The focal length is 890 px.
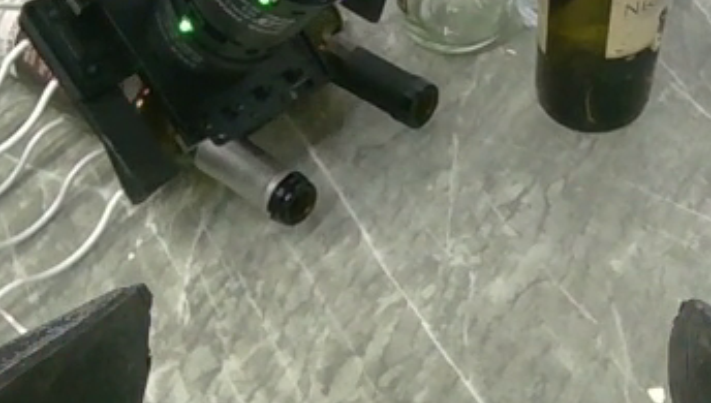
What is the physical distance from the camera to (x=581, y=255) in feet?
1.63

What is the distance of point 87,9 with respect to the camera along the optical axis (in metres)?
0.44

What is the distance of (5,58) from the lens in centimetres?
56.4

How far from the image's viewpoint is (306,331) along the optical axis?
0.49 metres

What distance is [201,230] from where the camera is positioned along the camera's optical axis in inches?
21.31

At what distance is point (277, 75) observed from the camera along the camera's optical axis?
18.61 inches

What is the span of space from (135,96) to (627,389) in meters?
0.30

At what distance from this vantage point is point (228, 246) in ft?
1.75

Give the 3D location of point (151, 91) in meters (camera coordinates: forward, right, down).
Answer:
(0.476, -0.104, -0.057)

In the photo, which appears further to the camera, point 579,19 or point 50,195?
point 50,195

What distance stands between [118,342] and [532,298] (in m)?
0.37

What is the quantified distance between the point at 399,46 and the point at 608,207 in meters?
0.19

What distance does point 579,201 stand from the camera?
52.0 centimetres

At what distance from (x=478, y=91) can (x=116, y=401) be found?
474mm

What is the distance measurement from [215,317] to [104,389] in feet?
1.23

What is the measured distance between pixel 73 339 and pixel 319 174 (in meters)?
0.44

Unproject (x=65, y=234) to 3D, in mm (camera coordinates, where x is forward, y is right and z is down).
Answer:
(552, -172, 20)

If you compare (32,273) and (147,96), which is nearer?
(147,96)

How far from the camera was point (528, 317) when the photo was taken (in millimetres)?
478

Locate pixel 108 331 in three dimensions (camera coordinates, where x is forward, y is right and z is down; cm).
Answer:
(13.2, -3.5, 1.9)
